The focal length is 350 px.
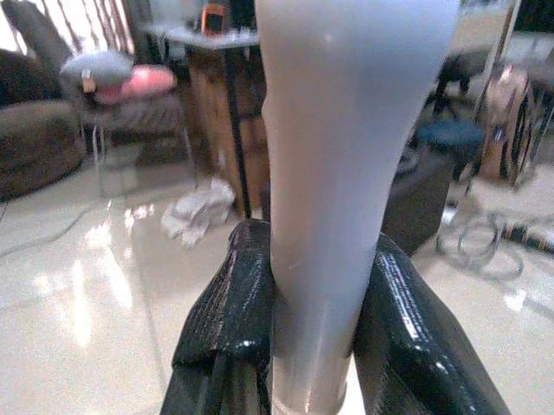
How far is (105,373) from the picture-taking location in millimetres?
853

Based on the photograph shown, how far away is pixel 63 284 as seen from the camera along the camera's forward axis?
1.104 m

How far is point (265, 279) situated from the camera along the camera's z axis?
67 millimetres

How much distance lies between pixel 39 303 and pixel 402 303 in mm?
1253

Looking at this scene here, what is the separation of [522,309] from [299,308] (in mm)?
1098

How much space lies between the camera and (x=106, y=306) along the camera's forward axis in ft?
3.356

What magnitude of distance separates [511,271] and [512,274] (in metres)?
0.015

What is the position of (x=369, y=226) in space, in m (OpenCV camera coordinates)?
(0.016, 0.003, 0.063)

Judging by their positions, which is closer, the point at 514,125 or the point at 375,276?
the point at 375,276

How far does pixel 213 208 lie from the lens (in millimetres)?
1295

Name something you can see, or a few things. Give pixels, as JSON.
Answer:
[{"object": "broom handle", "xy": [345, 174]}]

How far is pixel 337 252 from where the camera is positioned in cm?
6.1

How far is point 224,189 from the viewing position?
134.2cm

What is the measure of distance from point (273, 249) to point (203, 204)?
1.236m

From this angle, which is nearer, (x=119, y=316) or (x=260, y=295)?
(x=260, y=295)

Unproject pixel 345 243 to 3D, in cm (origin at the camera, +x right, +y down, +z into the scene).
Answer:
(1.1, 0.6, 6.1)

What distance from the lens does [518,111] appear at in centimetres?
131.2
